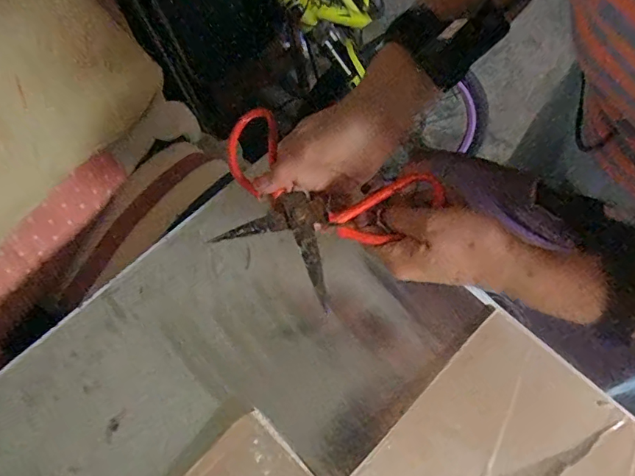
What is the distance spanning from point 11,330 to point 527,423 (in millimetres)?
704

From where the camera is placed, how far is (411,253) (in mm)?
362

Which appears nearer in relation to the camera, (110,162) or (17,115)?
(17,115)

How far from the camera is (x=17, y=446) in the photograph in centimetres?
51.3

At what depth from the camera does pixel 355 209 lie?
0.395 m

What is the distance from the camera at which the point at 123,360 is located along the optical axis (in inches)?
21.96

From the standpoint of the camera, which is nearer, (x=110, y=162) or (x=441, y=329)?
(x=441, y=329)

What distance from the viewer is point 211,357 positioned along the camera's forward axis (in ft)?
1.842

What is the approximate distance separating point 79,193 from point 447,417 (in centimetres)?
62.6

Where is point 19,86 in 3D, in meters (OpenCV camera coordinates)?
(-0.431, -0.221, 0.677)

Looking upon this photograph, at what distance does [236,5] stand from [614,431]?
135.2 cm

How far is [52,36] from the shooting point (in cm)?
68.6

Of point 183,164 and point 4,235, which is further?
point 183,164

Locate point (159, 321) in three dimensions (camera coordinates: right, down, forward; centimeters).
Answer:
(-18.7, 9.7, 57.6)

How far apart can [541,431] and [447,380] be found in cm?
10.0

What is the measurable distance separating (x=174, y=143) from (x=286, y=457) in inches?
24.58

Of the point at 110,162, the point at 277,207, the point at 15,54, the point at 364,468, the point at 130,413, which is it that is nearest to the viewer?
the point at 277,207

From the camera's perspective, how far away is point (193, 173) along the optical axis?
858 millimetres

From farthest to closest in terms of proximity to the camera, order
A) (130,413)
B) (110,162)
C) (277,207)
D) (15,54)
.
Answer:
(110,162)
(15,54)
(130,413)
(277,207)

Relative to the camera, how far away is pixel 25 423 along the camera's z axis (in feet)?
1.714

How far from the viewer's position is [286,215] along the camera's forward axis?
407 mm

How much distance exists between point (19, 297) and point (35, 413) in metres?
0.262

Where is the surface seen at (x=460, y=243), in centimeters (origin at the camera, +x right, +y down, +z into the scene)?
(10.3, 0.3, 34.8)
